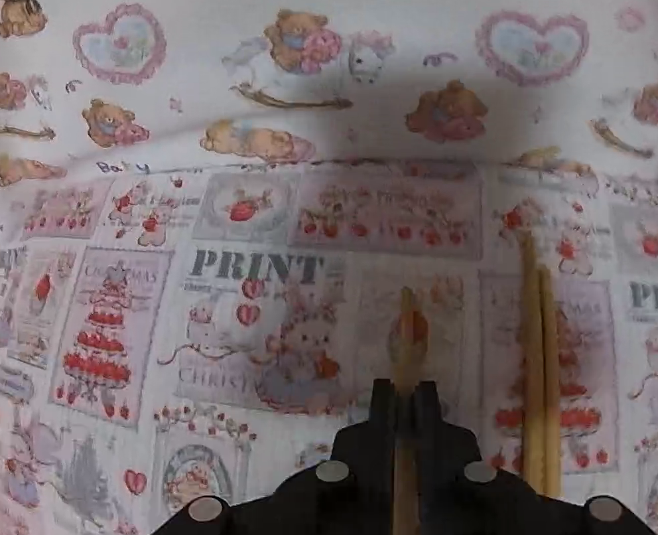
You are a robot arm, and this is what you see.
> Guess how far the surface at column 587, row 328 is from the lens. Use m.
0.12
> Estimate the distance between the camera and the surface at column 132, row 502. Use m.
0.12
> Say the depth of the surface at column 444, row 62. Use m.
0.11
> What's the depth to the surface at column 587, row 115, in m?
0.12
